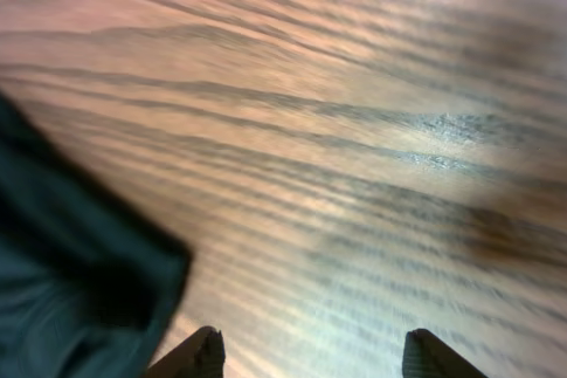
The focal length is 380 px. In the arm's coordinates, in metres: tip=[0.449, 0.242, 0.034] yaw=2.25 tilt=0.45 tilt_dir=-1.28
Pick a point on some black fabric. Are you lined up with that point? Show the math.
Black fabric: pixel (64, 270)
Spot straight below the gripper: (361, 282)
Gap right in the image ≈ -0.130 m
Gap up in the image ≈ -0.012 m (measured in the arm's xy plane; from this camera angle, the point appears above the landing spot)
Image right, in the arm's axes = (cos(yaw), sin(yaw)) = (cos(2.25), sin(2.25)) = (-0.628, 0.778)
Image up, in the arm's axes = (-sin(yaw), cos(yaw)) = (-0.778, -0.628)
Move = gap right × image right + gap up × image up = -0.130 × (-0.628, 0.778) + (-0.012) × (-0.778, -0.628) = (0.091, -0.094) m
Goal = tip + move = (0.449, 0.242) + (0.091, -0.094) = (0.540, 0.148) m
Distance to move = √(0.091² + (-0.094)²) = 0.131 m
Lined up (within 0.02 m)? 0.131 ≥ 0.02, so no
